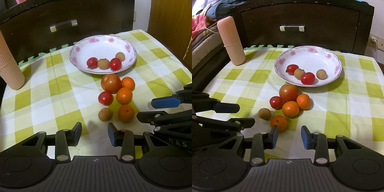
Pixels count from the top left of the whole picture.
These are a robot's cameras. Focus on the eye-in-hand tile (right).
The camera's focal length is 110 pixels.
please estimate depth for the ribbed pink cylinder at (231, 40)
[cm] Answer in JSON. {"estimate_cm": 29.6}
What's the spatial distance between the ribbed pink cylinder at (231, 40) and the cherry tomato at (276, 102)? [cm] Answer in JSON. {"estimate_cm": 26.3}
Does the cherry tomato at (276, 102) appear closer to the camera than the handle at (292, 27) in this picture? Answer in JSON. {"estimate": true}
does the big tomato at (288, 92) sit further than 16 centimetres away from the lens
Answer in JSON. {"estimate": true}
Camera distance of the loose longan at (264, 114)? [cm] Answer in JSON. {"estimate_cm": 22.3}
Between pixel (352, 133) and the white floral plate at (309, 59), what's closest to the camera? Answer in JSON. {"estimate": "pixel (352, 133)"}
